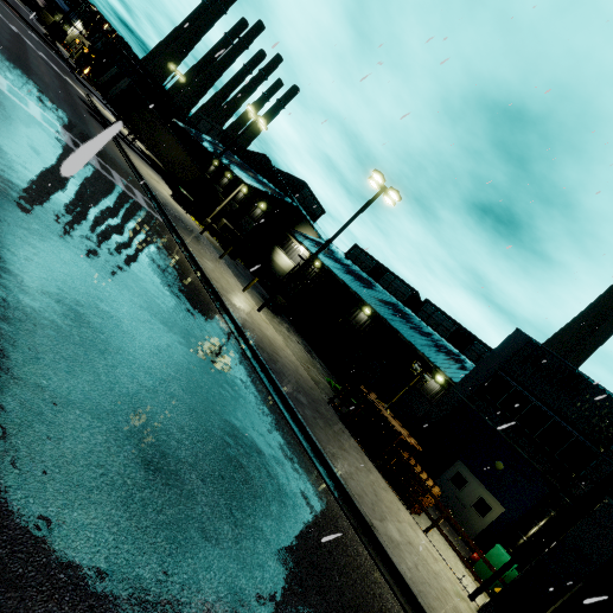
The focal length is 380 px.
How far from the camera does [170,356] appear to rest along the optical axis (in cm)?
839

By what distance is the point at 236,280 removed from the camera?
24.3 metres

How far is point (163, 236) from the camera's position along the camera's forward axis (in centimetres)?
1793

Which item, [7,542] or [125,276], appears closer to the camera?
[7,542]

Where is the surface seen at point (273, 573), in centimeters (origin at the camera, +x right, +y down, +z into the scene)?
(-49, 392, 544)

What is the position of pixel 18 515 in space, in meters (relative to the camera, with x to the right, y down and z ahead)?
(-2.57, 1.87, 3.33)

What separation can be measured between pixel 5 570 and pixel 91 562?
0.75 m

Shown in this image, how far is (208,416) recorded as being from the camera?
760 centimetres

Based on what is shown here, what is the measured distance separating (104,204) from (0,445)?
40.3ft

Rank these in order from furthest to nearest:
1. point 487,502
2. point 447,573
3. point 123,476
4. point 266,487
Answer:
point 487,502
point 447,573
point 266,487
point 123,476

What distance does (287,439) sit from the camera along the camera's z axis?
10.2 m

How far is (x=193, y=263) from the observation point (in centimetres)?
1838

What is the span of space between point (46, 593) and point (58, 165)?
13905mm

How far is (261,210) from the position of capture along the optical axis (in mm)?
41934

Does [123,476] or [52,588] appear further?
[123,476]

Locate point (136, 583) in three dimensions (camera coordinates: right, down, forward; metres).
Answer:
(-1.69, 2.76, 3.69)

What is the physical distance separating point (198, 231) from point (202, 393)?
72.0ft

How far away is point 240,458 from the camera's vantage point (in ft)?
24.0

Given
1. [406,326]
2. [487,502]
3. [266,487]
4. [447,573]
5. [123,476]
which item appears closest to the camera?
[123,476]

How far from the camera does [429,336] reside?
1189 inches

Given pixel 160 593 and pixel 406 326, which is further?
pixel 406 326

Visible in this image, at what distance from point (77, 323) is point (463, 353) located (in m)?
31.9

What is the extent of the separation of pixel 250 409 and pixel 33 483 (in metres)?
6.27
